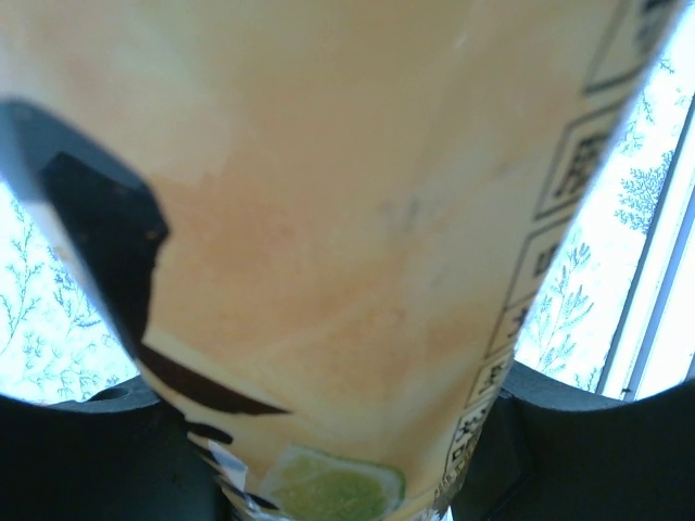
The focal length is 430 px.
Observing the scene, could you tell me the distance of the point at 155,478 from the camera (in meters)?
0.065

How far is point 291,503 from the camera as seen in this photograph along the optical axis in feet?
0.248

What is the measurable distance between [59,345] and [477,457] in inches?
16.55

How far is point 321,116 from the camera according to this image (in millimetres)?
40

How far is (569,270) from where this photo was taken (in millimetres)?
280

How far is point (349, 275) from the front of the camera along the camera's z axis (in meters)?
0.047

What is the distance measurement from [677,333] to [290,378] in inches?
12.00

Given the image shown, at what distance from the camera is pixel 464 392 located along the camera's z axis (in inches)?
2.49

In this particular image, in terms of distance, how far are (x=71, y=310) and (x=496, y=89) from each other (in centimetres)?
43.6

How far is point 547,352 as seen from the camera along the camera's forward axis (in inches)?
11.22

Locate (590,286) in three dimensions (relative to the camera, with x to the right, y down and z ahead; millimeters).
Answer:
(162, 16, 277)

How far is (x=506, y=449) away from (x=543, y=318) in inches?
9.44

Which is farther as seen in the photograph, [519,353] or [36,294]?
[36,294]

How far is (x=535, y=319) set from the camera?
0.286 meters

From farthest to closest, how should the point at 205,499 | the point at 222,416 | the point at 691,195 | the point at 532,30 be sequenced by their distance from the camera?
the point at 691,195 → the point at 205,499 → the point at 222,416 → the point at 532,30

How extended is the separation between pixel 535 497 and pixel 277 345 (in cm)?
4.9

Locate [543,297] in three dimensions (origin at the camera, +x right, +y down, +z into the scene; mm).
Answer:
(135, 25, 285)

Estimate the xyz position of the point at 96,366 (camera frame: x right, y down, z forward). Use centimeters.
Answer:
(-22.2, 9.4, 37.8)

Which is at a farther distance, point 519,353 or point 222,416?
point 519,353

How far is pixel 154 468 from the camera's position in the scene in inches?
2.52

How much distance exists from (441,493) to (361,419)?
37 mm

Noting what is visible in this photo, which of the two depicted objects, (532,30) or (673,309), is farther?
(673,309)

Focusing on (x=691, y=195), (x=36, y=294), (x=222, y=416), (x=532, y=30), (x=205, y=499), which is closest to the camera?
(x=532, y=30)
